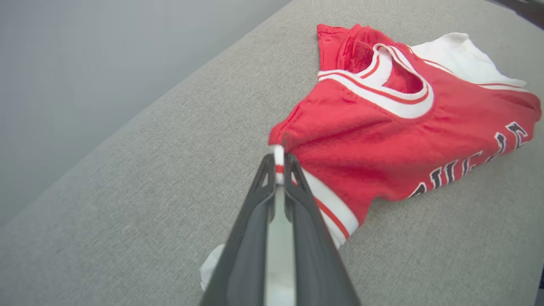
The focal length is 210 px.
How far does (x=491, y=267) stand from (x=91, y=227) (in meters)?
0.40

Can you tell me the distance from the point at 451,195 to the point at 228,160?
9.44 inches

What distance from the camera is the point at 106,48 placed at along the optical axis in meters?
0.39

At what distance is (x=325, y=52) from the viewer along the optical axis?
30.8 centimetres

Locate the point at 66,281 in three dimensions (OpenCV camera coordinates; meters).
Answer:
(-0.197, 0.131, 0.186)

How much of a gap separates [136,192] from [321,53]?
1.004 ft

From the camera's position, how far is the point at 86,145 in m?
0.45

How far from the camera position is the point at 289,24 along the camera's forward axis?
1.251 feet

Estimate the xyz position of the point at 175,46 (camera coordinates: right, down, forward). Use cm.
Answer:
(-22.5, -23.5, 48.5)

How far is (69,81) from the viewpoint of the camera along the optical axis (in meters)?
0.37

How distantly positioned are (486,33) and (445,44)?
0.374 feet

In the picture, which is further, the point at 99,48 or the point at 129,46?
the point at 129,46

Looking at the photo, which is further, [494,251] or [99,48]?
[99,48]

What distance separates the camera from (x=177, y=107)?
29.4 centimetres

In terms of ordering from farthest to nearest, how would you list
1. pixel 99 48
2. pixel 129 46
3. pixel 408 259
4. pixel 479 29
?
pixel 129 46 → pixel 99 48 → pixel 479 29 → pixel 408 259

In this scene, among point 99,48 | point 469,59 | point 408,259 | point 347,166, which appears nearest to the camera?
point 347,166

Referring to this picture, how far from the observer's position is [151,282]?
0.18 meters

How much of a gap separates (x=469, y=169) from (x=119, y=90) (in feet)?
2.01

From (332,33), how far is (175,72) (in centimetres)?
39.1

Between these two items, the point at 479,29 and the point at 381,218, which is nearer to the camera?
the point at 381,218

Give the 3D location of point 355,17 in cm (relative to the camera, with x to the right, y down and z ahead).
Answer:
(15.4, -23.6, 37.2)

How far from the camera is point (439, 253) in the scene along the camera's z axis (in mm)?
185

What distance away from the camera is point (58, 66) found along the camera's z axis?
1.134ft
